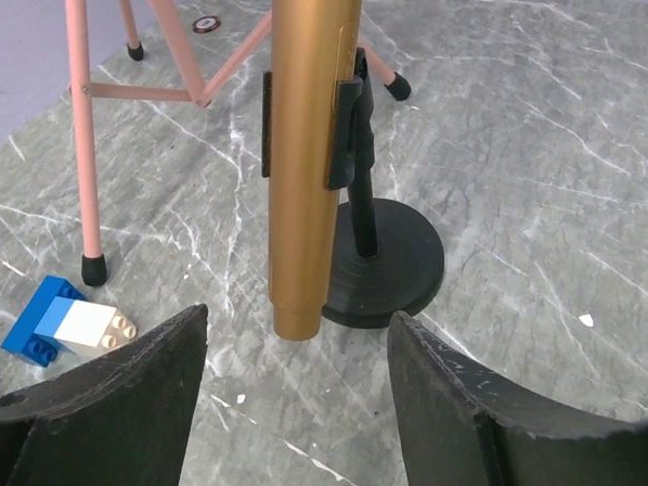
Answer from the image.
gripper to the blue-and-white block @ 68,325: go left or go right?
left
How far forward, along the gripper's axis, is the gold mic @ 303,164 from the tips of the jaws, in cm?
about 7.3 cm
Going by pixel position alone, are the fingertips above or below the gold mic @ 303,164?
below
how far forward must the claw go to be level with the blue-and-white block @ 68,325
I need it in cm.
about 9.8 cm
